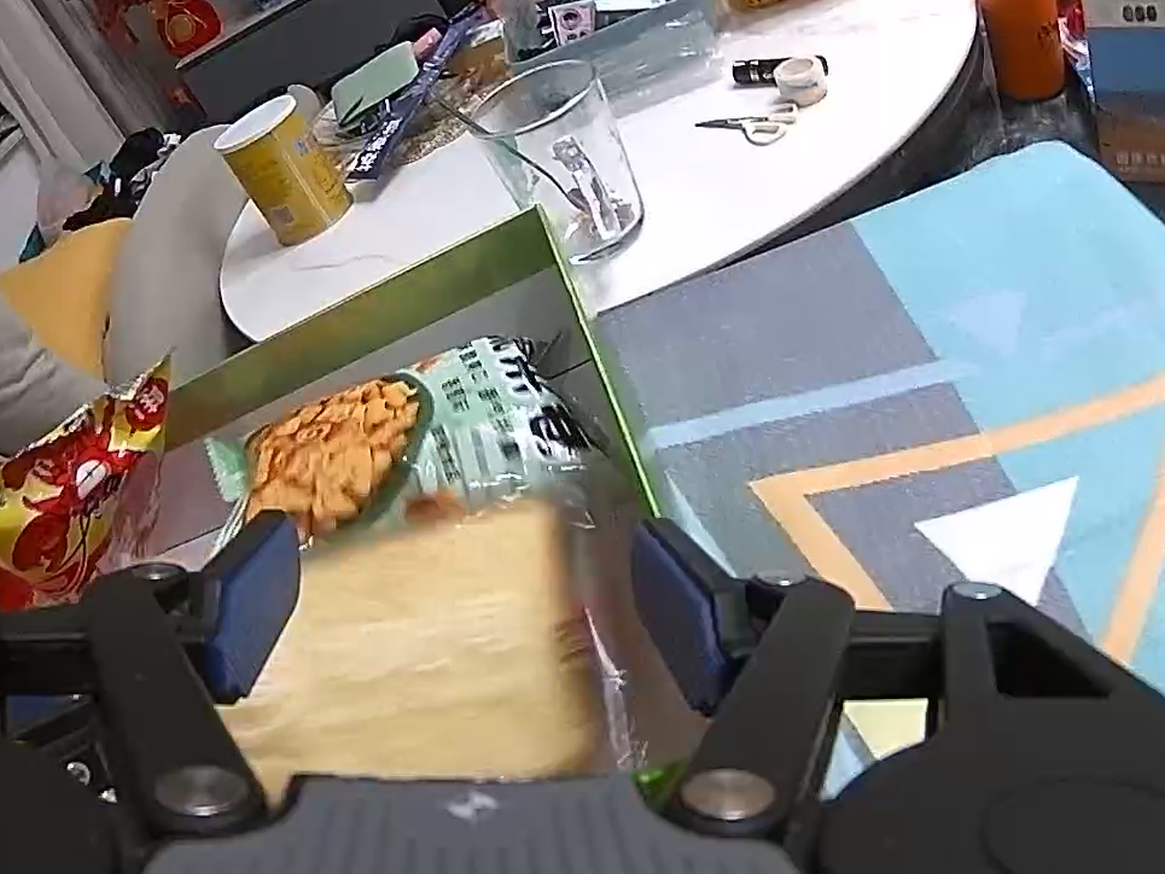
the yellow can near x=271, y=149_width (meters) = 0.08
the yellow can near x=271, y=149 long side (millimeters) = 127
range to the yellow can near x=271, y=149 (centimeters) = 76
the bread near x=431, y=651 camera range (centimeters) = 19
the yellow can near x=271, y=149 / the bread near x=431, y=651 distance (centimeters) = 64
